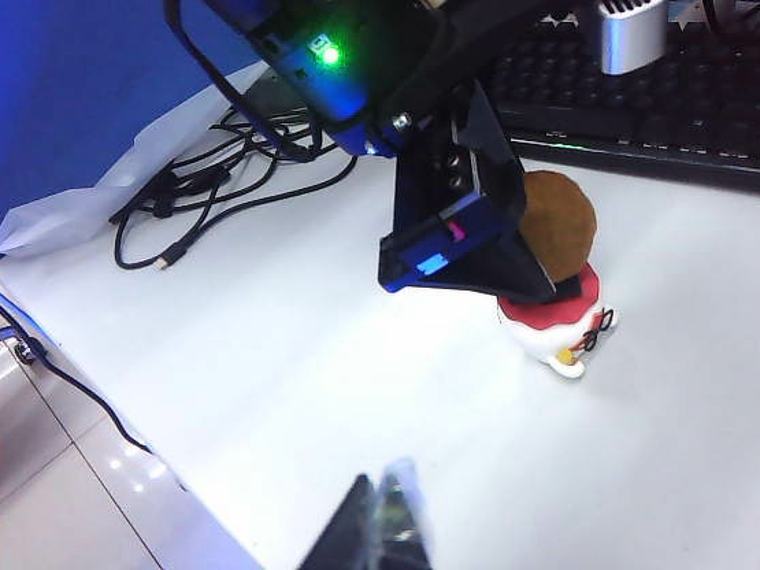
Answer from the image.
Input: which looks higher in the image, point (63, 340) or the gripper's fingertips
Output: In the image, point (63, 340) appears higher than the gripper's fingertips.
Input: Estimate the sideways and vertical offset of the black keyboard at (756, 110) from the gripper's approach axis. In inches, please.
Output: In the gripper's own frame, pointing the fingers straight at the black keyboard at (756, 110) calls for a shift of 7.8 in to the right and 2.0 in down.
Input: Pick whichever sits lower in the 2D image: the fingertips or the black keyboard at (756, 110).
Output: In the 2D image, the fingertips appear lower than the black keyboard at (756, 110).
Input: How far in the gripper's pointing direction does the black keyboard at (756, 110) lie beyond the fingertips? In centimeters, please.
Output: Looks like 30.8 cm.
